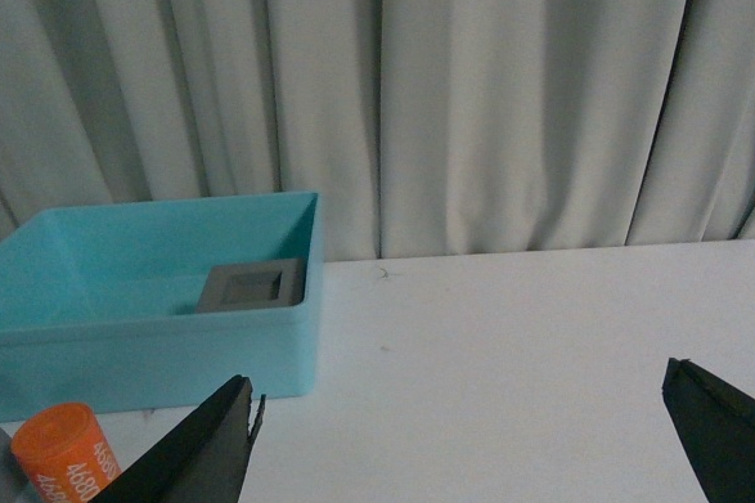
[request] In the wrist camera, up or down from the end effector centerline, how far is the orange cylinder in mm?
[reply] Jog 193 mm down.
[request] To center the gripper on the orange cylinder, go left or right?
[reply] The answer is left.
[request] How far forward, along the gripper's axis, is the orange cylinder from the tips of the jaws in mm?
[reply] 144 mm or so.
